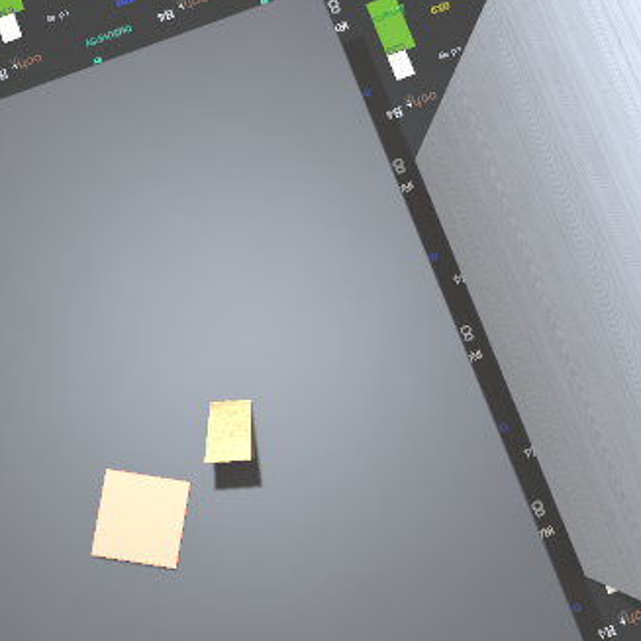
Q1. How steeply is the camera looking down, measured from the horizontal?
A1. around 82°

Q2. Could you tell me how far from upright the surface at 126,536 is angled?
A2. around 90°

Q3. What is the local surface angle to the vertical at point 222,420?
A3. around 29°

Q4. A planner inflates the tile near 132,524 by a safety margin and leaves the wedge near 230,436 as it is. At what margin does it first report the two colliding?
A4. around 3.2 centimetres

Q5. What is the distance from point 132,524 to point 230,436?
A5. around 14.6 centimetres

